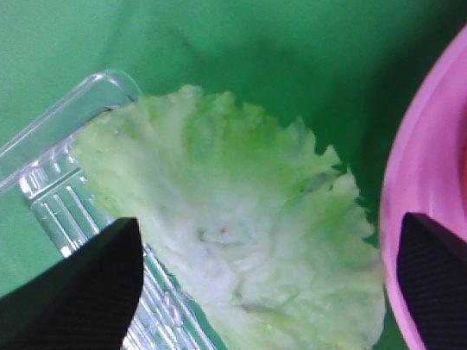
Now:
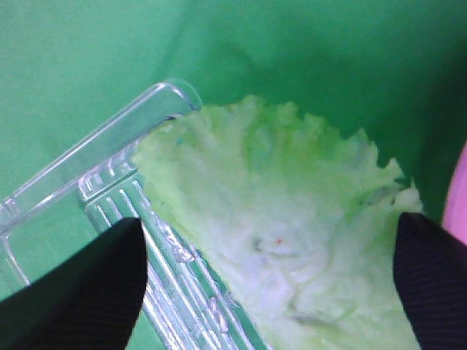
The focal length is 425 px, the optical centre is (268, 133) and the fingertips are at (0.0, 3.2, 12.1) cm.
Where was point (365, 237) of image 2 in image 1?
[306, 223]
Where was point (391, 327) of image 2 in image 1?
[333, 309]
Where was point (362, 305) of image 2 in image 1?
[306, 290]
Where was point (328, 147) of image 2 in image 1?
[268, 136]
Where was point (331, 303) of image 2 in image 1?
[276, 289]
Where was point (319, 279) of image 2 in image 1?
[263, 266]
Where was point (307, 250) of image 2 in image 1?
[251, 238]
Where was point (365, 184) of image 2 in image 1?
[304, 172]
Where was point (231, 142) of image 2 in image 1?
[171, 133]
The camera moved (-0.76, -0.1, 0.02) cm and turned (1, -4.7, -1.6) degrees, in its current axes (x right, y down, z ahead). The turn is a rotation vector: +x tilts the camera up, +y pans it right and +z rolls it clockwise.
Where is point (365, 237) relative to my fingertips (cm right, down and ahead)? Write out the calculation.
In image 1: (306, 223)
Lens distortion: small
With the camera's turn undone = (306, 223) rotated by (-1, 4.7, 1.6) degrees = (339, 233)
Disparity in x = 339 − 365 = -26 px
Pixels from centre = 339 − 268 = 71 px
Depth = (focal length × move right − pixels from centre × move ahead) ÷ disparity = (425 × (-0.76) − 71 × 0.02) ÷ (-26) = (-323 − 1.42) ÷ (-26) = -324.42 ÷ (-26) = 12.5 cm
Right of the camera = (x − centre x) × depth ÷ focal length = (365 − 268) × 12.5 ÷ 425 = 2.9 cm
Down from the camera = (y − centre y) × depth ÷ focal length = (237 − 133) × 12.5 ÷ 425 = 3.1 cm
Offset = (right, down, depth) − fingertips = (2.9, 3.1, 12.5) − (0.0, 3.2, 12.1) = (2.9, -0.1, 0.4) cm
Would the fingertips close on that exact spot? maybe
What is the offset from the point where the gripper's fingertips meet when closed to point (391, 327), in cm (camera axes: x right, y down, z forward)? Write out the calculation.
In image 1: (333, 309)
Lens distortion: small
With the camera's turn undone = (333, 309) rotated by (-1, 4.7, 1.6) degrees = (365, 323)
Disparity in x = 365 − 391 = -26 px
Pixels from centre = 365 − 268 = 97 px
Depth = (focal length × move right − pixels from centre × move ahead) ÷ disparity = (425 × (-0.76) − 97 × 0.02) ÷ (-26) = (-323 − 1.94) ÷ (-26) = -324.94 ÷ (-26) = 12.5 cm
Right of the camera = (x − centre x) × depth ÷ focal length = (391 − 268) × 12.5 ÷ 425 = 3.6 cm
Down from the camera = (y − centre y) × depth ÷ focal length = (327 − 133) × 12.5 ÷ 425 = 5.7 cm
Offset = (right, down, depth) − fingertips = (3.6, 5.7, 12.5) − (0.0, 3.2, 12.1) = (3.6, 2.5, 0.4) cm
Would the fingertips close on that exact spot? no
